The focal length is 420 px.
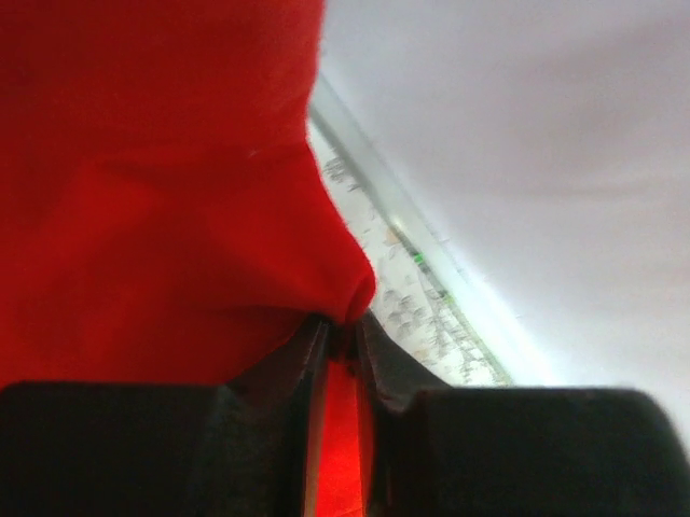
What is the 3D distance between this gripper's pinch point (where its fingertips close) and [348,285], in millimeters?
21

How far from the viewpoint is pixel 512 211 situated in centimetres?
26.5

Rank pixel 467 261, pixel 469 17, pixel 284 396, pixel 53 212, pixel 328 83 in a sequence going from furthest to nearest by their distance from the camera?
1. pixel 467 261
2. pixel 328 83
3. pixel 469 17
4. pixel 53 212
5. pixel 284 396

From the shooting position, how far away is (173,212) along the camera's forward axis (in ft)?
0.45

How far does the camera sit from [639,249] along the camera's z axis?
0.22 m

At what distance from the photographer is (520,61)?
0.641 feet

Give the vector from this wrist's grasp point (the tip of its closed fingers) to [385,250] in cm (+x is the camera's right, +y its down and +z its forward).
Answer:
(3.2, -2.9, 16.3)

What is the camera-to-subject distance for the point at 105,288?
0.14 metres

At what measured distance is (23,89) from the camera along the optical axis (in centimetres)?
12.7

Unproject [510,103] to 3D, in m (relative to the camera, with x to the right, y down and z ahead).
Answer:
(0.084, -0.082, 0.213)

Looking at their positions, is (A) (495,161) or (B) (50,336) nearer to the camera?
(B) (50,336)

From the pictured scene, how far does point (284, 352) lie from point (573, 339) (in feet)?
0.91

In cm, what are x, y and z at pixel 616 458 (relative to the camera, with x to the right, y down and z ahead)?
(2.0, 1.5, 3.1)

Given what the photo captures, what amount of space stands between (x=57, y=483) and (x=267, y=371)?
0.193 feet

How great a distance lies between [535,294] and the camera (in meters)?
0.30

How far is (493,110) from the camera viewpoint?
0.22 meters

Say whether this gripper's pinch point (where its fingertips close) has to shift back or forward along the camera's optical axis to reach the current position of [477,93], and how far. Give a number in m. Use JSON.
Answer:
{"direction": "forward", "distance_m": 0.074}

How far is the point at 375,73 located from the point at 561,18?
0.401 ft

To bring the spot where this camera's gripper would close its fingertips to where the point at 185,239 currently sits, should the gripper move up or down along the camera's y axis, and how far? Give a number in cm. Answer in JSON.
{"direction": "up", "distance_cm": 2.7}

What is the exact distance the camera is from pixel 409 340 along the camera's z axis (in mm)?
312

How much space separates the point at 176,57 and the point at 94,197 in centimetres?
5.2

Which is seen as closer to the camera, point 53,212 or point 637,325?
point 53,212

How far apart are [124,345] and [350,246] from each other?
0.08 m

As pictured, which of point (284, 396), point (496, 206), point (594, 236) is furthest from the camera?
point (496, 206)

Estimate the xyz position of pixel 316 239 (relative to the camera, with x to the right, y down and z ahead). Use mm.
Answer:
(-10, -8, 137)

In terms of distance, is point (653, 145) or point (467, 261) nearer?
point (653, 145)

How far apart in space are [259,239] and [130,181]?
0.154ft
